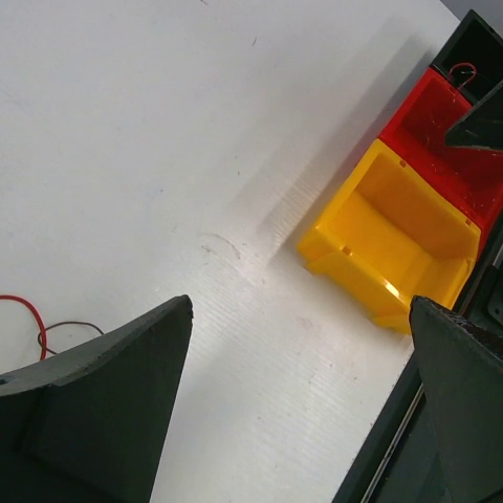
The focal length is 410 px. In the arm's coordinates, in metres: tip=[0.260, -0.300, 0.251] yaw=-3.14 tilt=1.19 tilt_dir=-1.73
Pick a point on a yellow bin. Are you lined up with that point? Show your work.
Yellow bin: at (389, 238)
Where the gripper would land if lowered vertically: (204, 345)
Gap right in the picture ~ 0.193 m
Gap up in the picture ~ 0.121 m
Picture right, in the arm's axes = (cos(yaw), sin(yaw)) = (cos(-3.14), sin(-3.14)) = (-1.000, -0.002)
Picture up, in the arm's axes = (-sin(yaw), cos(yaw)) = (0.002, -1.000)
Move = gap right * picture right + gap up * picture up = 0.193 * (-1.000, -0.002) + 0.121 * (0.002, -1.000) = (-0.193, -0.121) m
Goal = tip + move = (0.260, -0.300) + (-0.193, -0.121) = (0.067, -0.421) m
Length of the move = sqrt((-0.193)**2 + (-0.121)**2) = 0.228 m
Lined up (within 0.02 m)? 0.228 >= 0.02, so no
